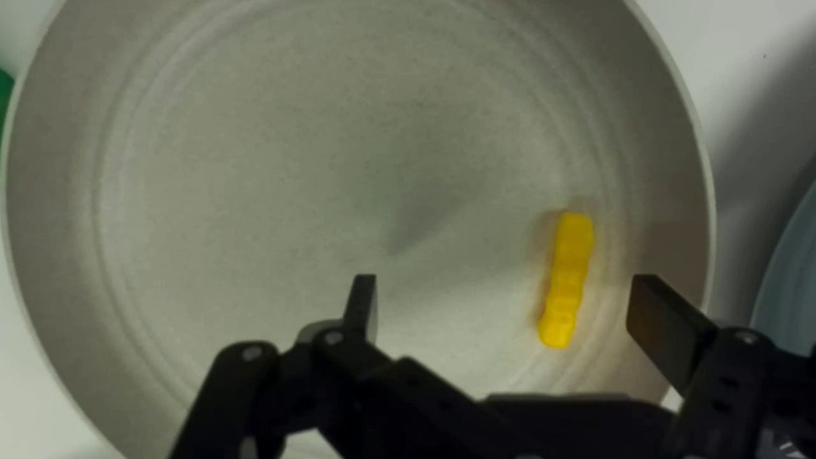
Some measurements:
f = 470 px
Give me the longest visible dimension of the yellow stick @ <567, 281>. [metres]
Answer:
0.053 metres
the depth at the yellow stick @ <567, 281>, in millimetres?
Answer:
178 millimetres
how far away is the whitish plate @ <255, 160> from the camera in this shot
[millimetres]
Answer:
190 millimetres
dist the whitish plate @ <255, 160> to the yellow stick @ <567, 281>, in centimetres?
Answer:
13.2 centimetres
